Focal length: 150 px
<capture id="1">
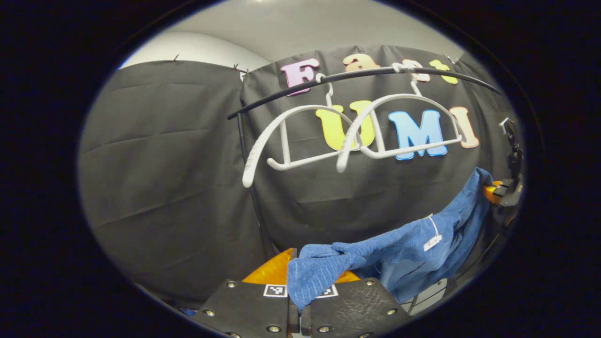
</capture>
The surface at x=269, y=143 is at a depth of 889 mm.
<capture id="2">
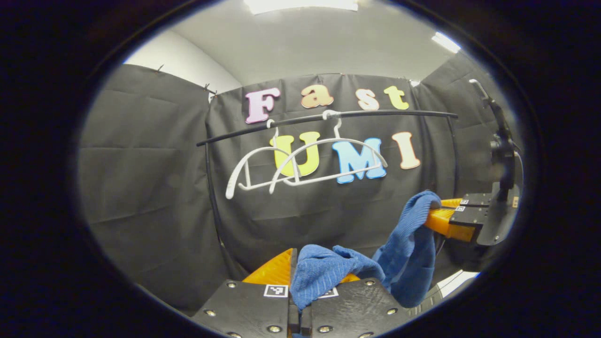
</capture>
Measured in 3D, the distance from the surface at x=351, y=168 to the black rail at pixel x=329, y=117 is 612 mm.
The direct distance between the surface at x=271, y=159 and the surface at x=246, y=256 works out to 793 mm.
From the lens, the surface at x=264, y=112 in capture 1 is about 918 mm away.
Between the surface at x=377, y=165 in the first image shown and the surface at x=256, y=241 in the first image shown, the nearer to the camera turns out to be the surface at x=377, y=165 in the first image shown.
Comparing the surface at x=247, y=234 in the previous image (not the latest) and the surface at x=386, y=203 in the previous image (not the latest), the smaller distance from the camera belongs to the surface at x=386, y=203 in the previous image (not the latest).
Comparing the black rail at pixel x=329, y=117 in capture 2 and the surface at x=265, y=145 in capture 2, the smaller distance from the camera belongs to the black rail at pixel x=329, y=117 in capture 2.
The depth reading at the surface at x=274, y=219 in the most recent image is 857 mm.
